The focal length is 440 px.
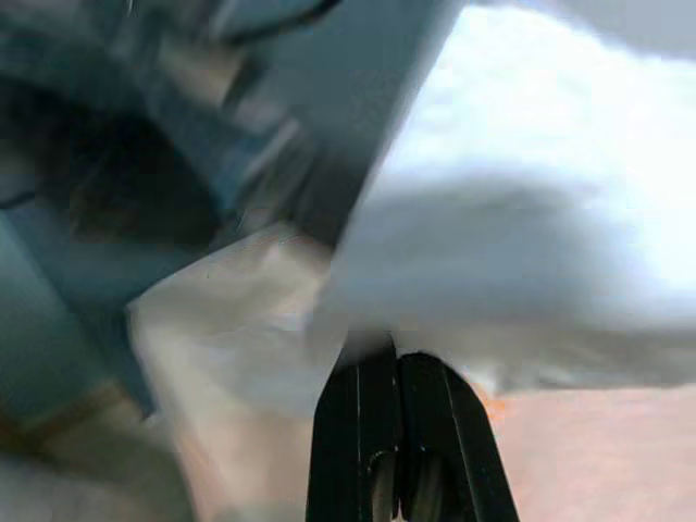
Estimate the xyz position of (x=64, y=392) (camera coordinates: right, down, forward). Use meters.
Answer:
(-0.539, 0.262, 0.832)

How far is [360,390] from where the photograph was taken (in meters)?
0.07

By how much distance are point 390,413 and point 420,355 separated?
13 mm

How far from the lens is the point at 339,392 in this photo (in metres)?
0.07

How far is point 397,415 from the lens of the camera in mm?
70

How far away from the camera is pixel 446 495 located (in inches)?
2.57

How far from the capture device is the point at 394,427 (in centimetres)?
6.8

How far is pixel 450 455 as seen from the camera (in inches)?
2.60

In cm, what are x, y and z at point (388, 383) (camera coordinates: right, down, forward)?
(0.7, 2.2, 7.6)

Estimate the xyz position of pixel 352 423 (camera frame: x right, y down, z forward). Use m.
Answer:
(0.001, 0.025, 0.064)

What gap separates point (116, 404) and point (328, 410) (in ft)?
3.23

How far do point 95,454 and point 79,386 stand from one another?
0.13 m

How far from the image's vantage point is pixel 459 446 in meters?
0.07

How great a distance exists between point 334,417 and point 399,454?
0.041 feet

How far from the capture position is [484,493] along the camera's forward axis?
6.1 centimetres

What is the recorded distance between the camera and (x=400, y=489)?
73 millimetres
